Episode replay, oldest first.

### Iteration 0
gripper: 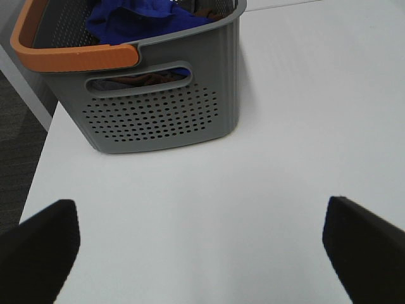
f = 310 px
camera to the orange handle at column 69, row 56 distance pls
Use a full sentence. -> Along the camera's viewing axis, the orange handle at column 69, row 56 is 31.2 centimetres out.
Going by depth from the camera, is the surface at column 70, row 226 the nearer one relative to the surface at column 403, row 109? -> yes

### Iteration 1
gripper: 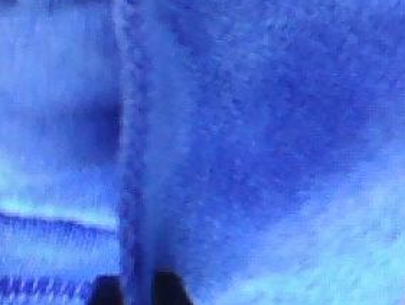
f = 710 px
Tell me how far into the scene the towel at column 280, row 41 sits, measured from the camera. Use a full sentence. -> Looking through the camera, the towel at column 280, row 41 is about 11.1 centimetres away.
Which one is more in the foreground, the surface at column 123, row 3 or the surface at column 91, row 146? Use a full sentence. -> Of the surface at column 123, row 3 and the surface at column 91, row 146, the lower depth value goes to the surface at column 123, row 3.
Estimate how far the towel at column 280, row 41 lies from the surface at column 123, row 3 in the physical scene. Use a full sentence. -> Measured point to point, the surface at column 123, row 3 and the towel at column 280, row 41 are 2.6 centimetres apart.
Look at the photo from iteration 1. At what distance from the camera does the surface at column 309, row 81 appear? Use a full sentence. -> The camera sees the surface at column 309, row 81 at a depth of 11.5 centimetres.
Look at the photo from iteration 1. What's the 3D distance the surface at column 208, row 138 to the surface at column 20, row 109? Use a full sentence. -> The direct distance between the surface at column 208, row 138 and the surface at column 20, row 109 works out to 3.3 centimetres.
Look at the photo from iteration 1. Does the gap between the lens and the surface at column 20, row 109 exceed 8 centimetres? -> yes
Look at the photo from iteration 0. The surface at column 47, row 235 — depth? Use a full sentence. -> The distance from the camera to the surface at column 47, row 235 comes out to 9.7 centimetres.
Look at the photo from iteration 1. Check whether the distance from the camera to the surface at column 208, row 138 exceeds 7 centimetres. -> yes
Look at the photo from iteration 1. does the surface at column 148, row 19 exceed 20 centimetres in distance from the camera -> no
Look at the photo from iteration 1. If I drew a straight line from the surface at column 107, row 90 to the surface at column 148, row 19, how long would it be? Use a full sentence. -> From the surface at column 107, row 90 to the surface at column 148, row 19 it is 1.7 centimetres.
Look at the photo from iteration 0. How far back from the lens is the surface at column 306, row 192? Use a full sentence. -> As far as I can tell, the surface at column 306, row 192 is 39.5 centimetres from the camera.
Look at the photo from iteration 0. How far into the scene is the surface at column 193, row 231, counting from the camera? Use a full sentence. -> The camera sees the surface at column 193, row 231 at a depth of 37.9 centimetres.
